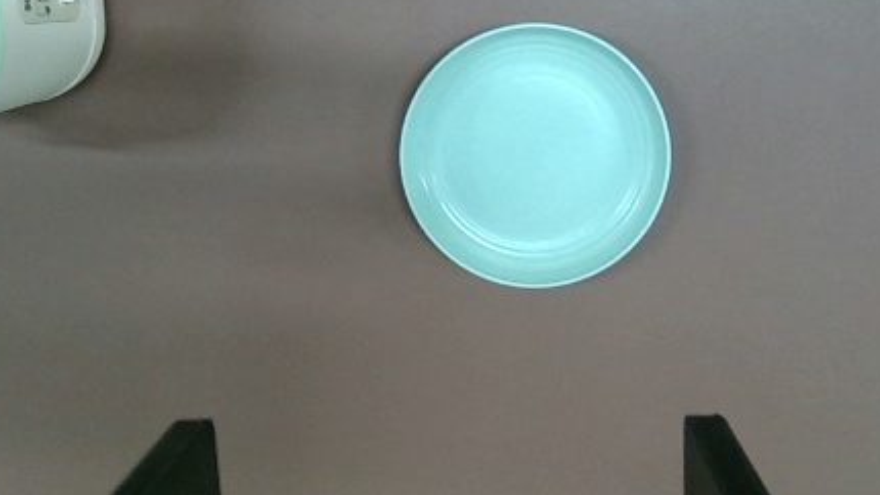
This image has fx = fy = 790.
Depth-wise, along the approach, the plate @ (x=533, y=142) lies in front of the fingers by 0.44 metres.
To line up with the plate, the gripper must shift right.
